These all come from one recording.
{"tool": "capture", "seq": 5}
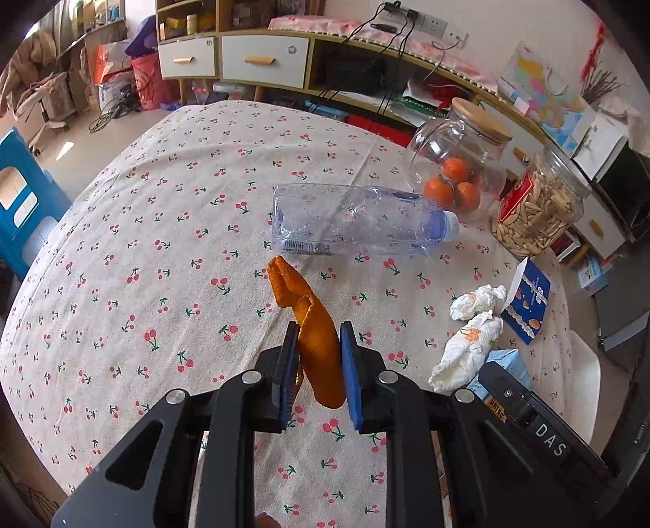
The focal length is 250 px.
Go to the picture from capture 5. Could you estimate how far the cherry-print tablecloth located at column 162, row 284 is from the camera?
7.4 in
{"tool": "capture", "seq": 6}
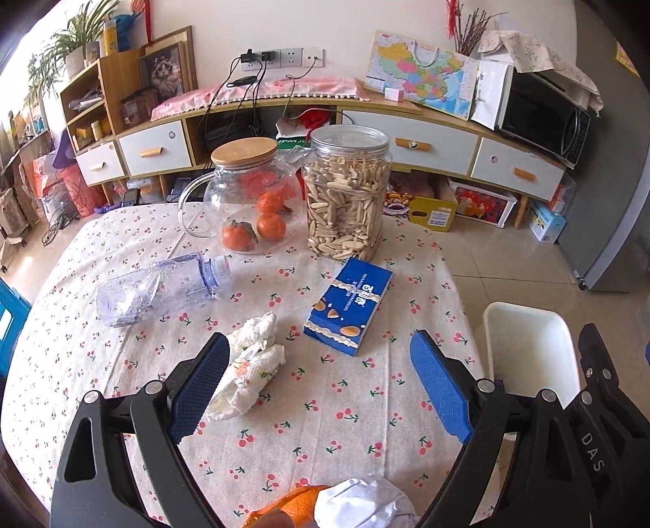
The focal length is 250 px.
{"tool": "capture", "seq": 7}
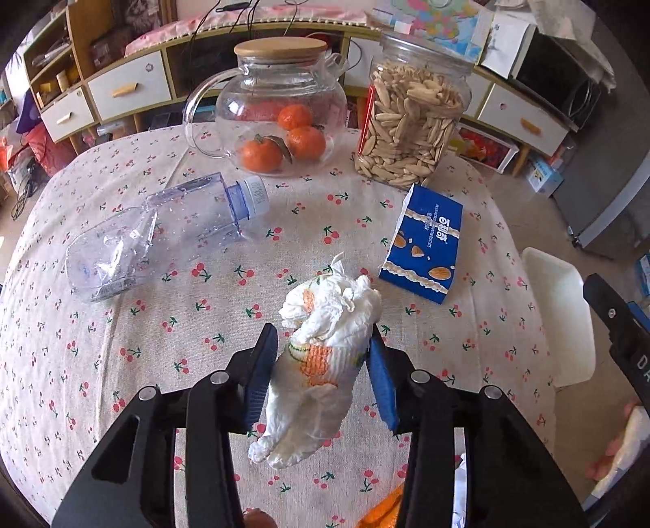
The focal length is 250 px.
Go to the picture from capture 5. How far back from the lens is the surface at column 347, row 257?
9.1 in
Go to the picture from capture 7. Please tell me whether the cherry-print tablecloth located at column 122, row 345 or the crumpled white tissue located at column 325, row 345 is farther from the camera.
The cherry-print tablecloth
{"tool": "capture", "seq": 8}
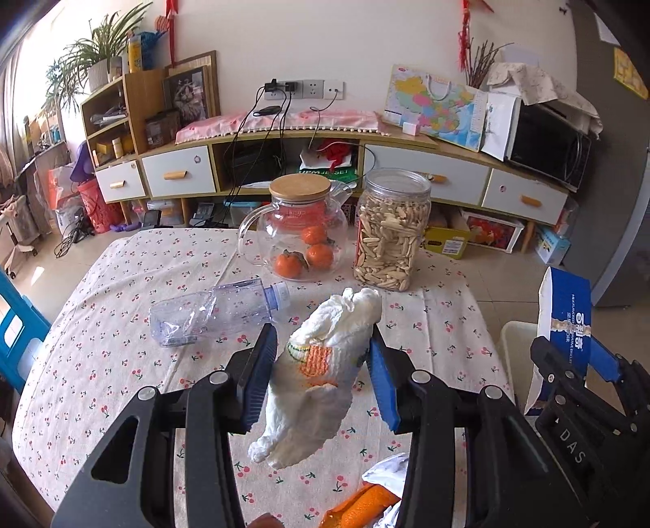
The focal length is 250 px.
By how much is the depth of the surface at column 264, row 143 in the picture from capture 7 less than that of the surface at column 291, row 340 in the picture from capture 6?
1.3 in
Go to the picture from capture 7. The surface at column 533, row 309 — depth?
7.7 in
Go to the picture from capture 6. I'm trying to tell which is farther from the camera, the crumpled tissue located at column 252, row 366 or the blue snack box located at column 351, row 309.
The blue snack box
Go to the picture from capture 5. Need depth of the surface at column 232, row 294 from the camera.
7.6 in
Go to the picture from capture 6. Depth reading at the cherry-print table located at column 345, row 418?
7.6 in
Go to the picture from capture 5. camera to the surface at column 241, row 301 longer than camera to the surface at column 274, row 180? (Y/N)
N
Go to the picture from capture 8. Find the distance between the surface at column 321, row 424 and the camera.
3.5 in
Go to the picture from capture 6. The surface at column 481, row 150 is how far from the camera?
26.5 in
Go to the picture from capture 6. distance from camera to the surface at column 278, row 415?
7.7 in
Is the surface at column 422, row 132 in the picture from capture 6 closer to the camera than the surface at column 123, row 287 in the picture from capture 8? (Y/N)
N
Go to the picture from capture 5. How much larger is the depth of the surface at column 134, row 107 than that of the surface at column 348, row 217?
29.2 in
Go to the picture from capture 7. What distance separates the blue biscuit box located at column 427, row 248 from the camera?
7.4 in
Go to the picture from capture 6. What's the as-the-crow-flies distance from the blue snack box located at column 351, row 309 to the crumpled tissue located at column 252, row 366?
4.4 in
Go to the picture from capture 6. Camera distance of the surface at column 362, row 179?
9.6 in
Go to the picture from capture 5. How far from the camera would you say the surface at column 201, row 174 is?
10.2 in
